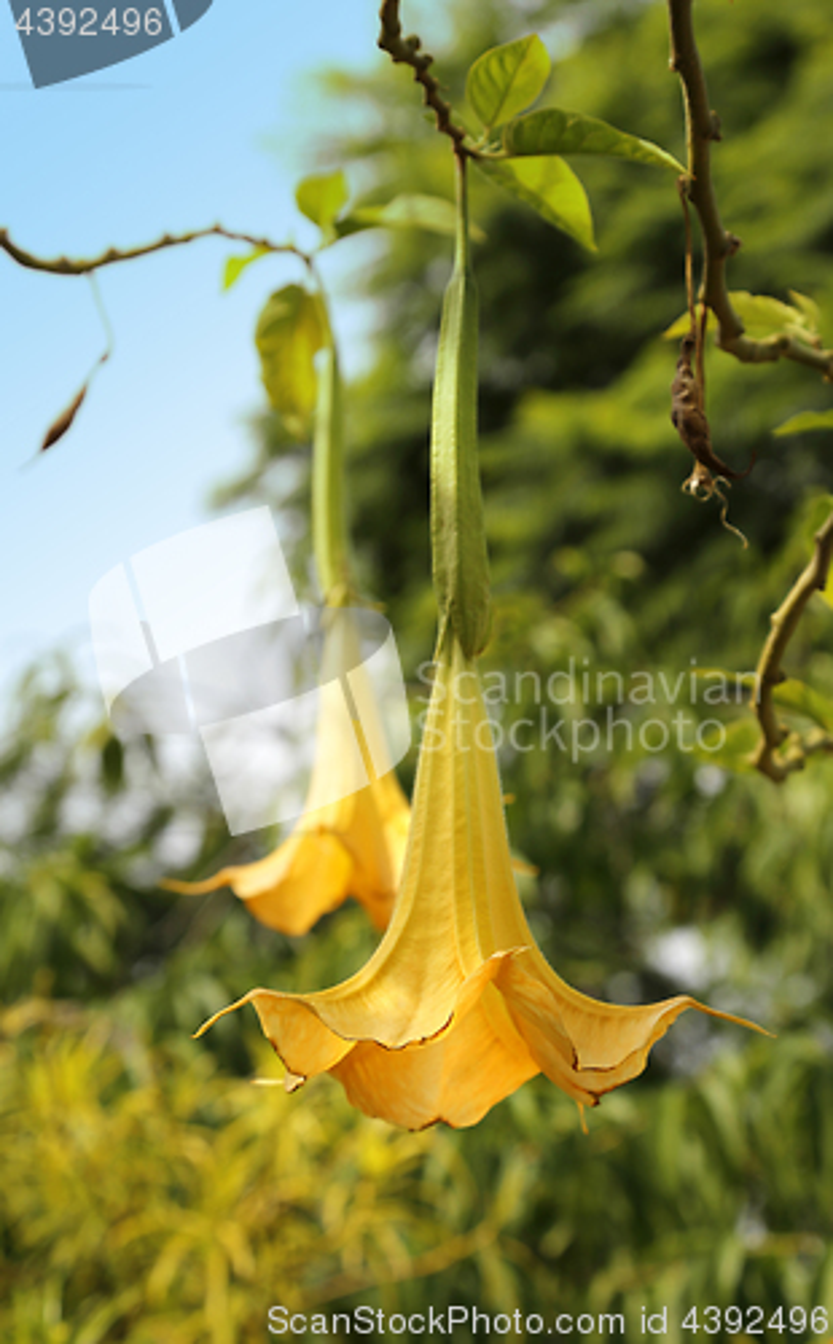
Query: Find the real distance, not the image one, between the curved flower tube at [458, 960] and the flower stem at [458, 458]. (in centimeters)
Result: 16.7
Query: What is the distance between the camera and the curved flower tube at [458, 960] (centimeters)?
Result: 47.5
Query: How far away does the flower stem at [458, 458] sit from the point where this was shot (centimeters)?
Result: 47.6
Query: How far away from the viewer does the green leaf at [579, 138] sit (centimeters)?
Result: 54.0
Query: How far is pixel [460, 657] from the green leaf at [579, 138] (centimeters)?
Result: 20.5
